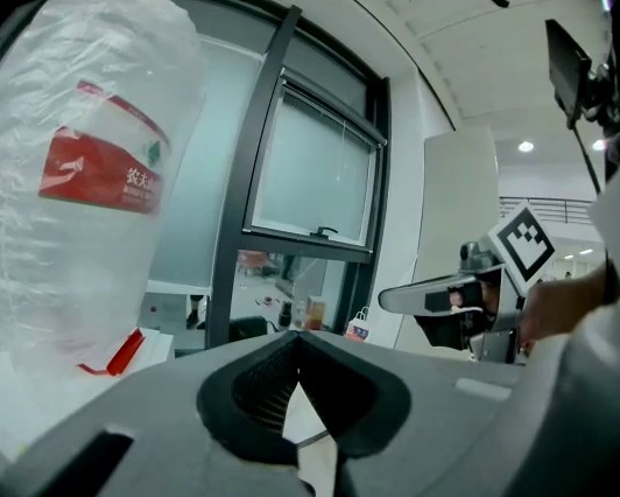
From the surface at (305, 204), how far is the surface at (182, 307)? Roughly is fine. Answer in a sentence. The segment joining the surface at (305, 204) and the surface at (182, 307) has a length of 80 cm.
At what distance from the camera does the surface at (182, 307) appear? Roughly is fine. Answer in a sentence. In this image, the depth of the surface at (182, 307) is roughly 69 cm.
Need to know if the surface at (305, 204) is further from the camera than the surface at (201, 278). yes
The surface at (202, 281) and the surface at (354, 272): which of them is farther from the lens? Answer in a sentence. Between the surface at (354, 272) and the surface at (202, 281), the one that lies farther from the camera is the surface at (354, 272).
